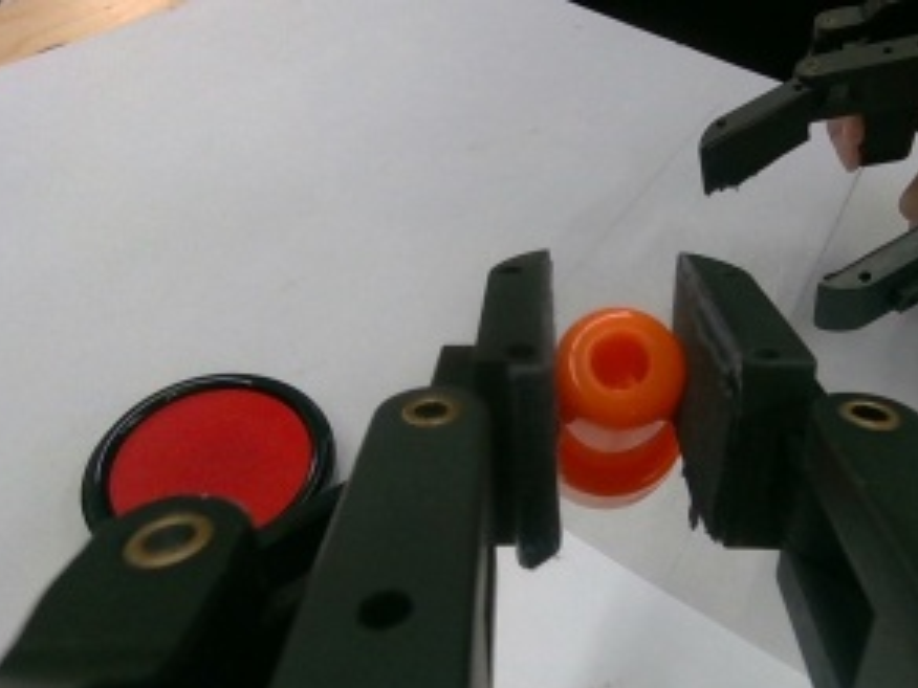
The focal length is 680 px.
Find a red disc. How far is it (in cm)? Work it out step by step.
Location: (221, 447)
Endpoints: (123, 446), (308, 462)
Size in the image = sqrt((308 - 123)^2 + (462 - 446)^2) = 186 px
Actual size: about 5.3 cm
Depth = focal length * actual size / size in the image = 680 * 5.3 / 186 = 19.4 cm
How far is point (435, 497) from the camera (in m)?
0.062
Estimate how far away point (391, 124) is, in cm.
35.0
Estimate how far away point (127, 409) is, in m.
0.219
